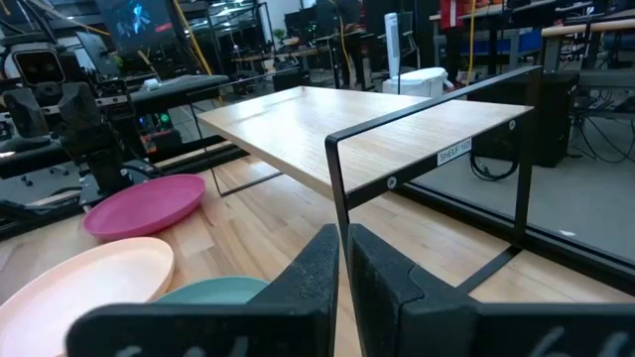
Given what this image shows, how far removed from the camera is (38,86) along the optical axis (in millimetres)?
431

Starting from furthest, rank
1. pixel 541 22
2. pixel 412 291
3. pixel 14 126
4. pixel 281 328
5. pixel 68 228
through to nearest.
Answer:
pixel 541 22
pixel 68 228
pixel 14 126
pixel 412 291
pixel 281 328

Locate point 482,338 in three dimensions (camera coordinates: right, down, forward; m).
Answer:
(0.020, 0.019, 0.038)

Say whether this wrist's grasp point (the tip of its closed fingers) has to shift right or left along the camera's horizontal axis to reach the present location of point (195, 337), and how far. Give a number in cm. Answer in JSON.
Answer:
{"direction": "left", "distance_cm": 2.4}

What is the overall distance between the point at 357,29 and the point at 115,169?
3532 millimetres

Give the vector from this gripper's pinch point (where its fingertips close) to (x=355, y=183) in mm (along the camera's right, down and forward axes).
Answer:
(13, -16, 88)

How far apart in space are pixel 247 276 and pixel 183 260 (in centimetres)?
10.7

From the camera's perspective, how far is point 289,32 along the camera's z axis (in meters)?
3.723

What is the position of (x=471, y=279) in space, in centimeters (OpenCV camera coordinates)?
(14.7, 9.4, 30.3)

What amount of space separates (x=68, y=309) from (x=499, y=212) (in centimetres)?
50.1

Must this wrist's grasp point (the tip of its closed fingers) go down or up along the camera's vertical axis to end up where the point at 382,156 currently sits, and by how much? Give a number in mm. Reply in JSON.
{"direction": "up", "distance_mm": 36}

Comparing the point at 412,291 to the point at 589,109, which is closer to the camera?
the point at 412,291

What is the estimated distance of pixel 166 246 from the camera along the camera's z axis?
42.5 centimetres

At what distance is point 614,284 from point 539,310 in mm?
334

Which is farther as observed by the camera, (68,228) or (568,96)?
(568,96)

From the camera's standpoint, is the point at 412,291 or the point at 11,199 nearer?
the point at 412,291

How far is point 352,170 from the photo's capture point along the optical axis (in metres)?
0.217

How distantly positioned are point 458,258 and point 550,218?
5.020 feet

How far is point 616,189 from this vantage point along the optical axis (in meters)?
1.615

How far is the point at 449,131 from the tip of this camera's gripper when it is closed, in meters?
0.181

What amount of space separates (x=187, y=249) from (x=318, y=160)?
281 mm

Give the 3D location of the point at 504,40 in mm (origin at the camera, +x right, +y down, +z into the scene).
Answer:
(1868, -1396, 3154)

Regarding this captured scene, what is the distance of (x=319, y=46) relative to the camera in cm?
360.9

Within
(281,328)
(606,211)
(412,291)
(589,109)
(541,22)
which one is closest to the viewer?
(281,328)

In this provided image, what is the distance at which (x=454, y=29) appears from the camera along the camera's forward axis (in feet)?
10.158

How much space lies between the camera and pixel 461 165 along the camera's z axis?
204.8 cm

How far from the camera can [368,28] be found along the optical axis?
3.670m
